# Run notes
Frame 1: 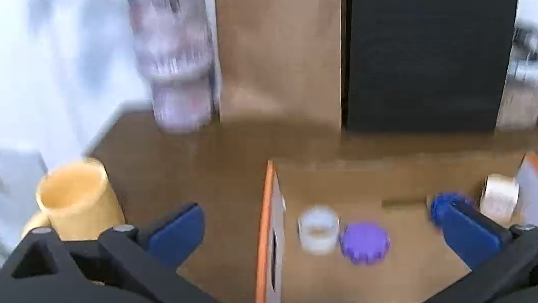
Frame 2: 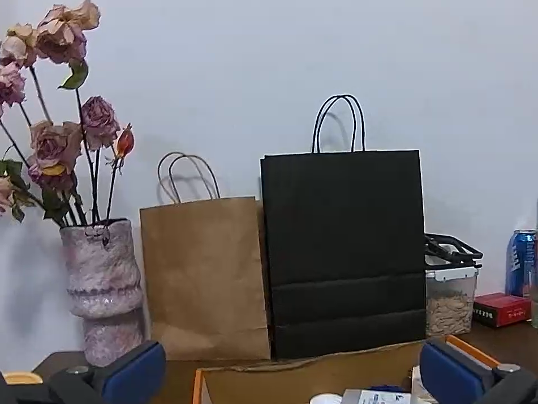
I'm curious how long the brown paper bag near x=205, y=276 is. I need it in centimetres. Around 35.2 centimeters long.
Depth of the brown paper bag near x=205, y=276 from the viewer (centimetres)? Depth: 68.4 centimeters.
